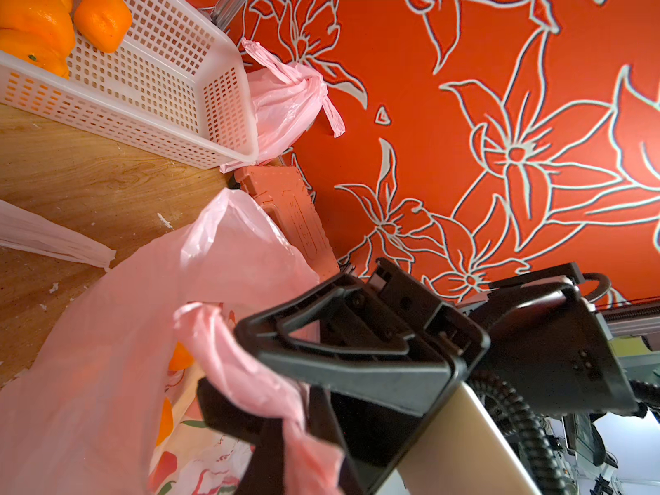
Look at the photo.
Tell me the along-axis distance from the gripper's tips to the orange seen at x=20, y=43.
a. 48 cm b. 29 cm
-> b
What two moves in the plane perpendicular to the gripper's axis would put the TCP in line with the orange seen at x=20, y=43?
a. left: 30 cm, down: 13 cm b. left: 30 cm, up: 13 cm c. right: 30 cm, down: 13 cm d. right: 30 cm, up: 13 cm
-> b
